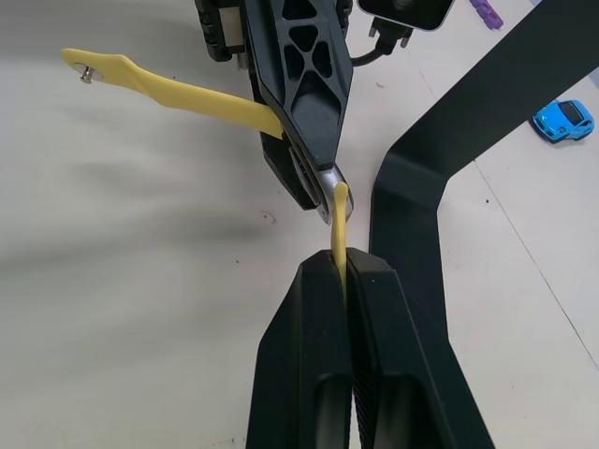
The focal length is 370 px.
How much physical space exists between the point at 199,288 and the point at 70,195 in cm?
7.3

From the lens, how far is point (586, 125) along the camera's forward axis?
1.332ft

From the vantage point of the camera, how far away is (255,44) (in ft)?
0.353

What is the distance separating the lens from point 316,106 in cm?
10.8

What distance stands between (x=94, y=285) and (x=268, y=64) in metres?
0.116

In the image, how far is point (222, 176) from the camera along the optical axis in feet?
0.664

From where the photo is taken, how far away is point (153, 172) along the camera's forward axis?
0.187 meters

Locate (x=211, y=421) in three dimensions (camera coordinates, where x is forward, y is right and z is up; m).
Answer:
(0.148, -0.036, -0.082)

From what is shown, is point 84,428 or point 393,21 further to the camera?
point 393,21

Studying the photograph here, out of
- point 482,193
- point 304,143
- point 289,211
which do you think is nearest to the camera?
point 304,143

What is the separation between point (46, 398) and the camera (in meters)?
0.131

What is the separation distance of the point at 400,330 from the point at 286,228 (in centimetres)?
14.4

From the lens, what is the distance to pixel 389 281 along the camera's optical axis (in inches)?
2.92

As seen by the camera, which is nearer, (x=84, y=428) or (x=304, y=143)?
(x=304, y=143)

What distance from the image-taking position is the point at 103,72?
12.3 cm

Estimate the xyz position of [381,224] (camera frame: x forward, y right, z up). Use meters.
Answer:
(0.232, 0.051, -0.002)

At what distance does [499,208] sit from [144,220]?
27.4cm

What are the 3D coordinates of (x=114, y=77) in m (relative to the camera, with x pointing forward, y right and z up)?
(0.123, -0.064, 0.050)

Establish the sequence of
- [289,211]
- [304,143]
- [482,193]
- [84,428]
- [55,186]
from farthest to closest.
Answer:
[482,193], [289,211], [55,186], [84,428], [304,143]

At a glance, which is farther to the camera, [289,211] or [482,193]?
[482,193]

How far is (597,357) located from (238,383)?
0.892 feet

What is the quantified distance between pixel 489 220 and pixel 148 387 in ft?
0.872

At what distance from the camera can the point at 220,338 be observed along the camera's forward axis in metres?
0.164
